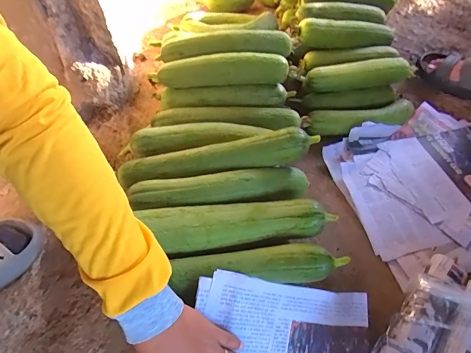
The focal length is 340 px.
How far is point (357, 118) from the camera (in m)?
0.667
